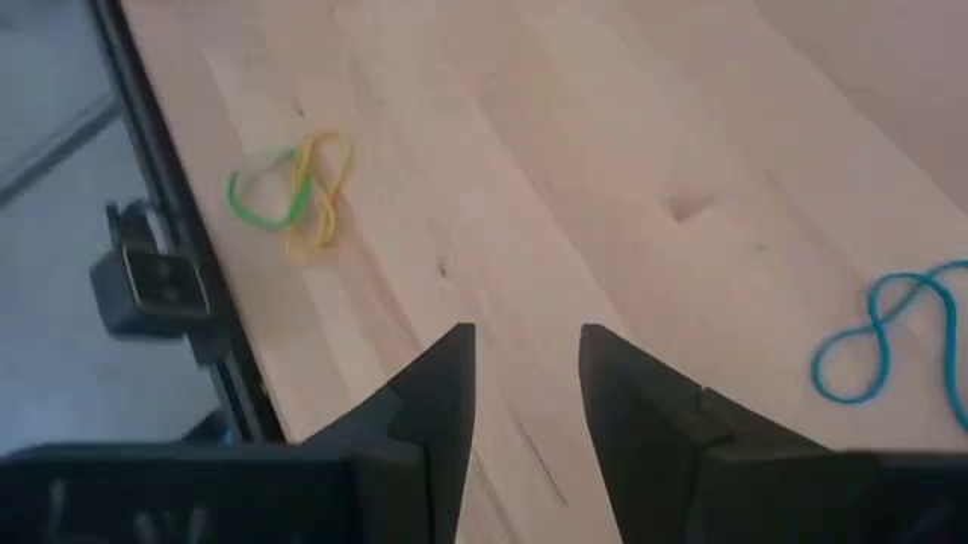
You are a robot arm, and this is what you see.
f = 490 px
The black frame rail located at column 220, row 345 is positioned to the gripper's left.
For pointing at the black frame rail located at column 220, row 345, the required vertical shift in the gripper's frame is down.
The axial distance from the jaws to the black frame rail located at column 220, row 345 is 6 in.
